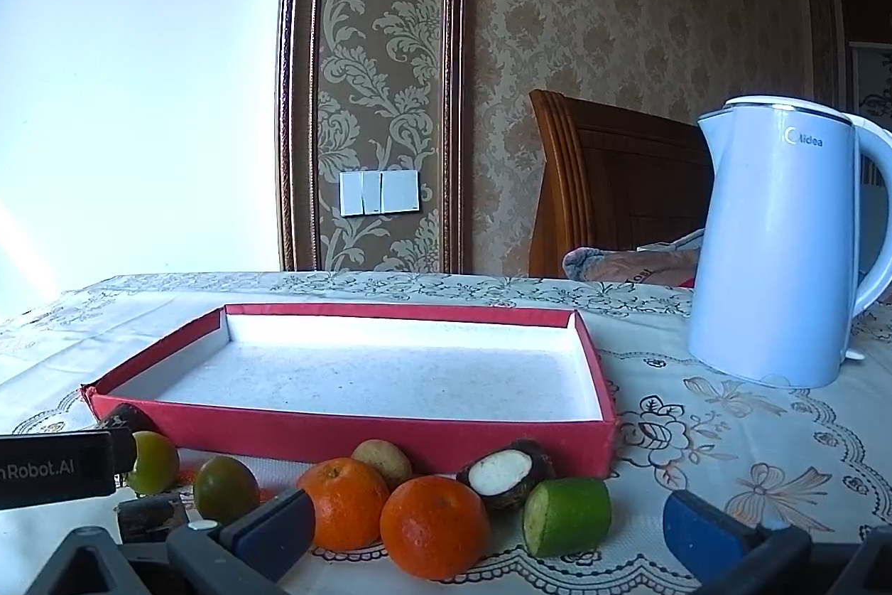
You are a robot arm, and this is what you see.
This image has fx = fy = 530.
1. As a diptych made by cutting this image in two, which panel shows the green fruit at (x=226, y=490), left or right?
left
2. Turn this picture upside down. Is the green fruit at (x=226, y=490) then on the right or left of the round orange fruit at (x=434, y=522)?
right
